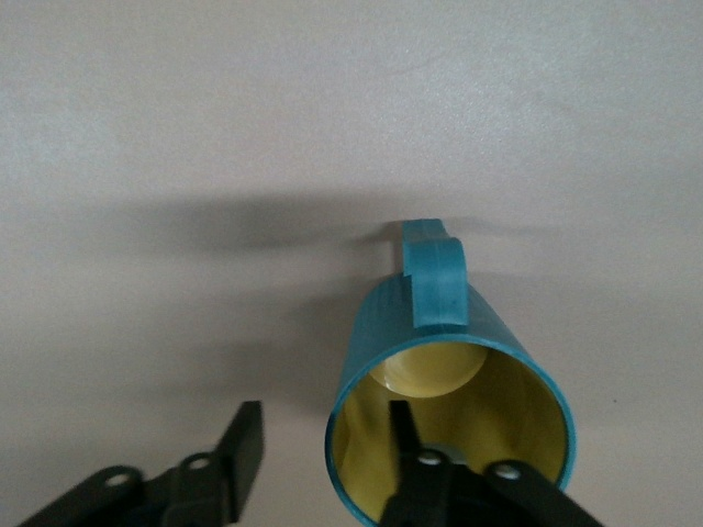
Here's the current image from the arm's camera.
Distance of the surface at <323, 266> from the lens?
22.2 centimeters
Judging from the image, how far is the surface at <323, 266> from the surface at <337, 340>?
4.2 centimeters
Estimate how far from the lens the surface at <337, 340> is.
23.2 centimeters
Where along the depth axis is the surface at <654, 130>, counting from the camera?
19.6 centimeters
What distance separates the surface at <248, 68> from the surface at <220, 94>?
1.9 centimeters
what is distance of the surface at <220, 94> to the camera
20.4 centimeters
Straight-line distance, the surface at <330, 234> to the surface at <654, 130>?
16.0 centimeters
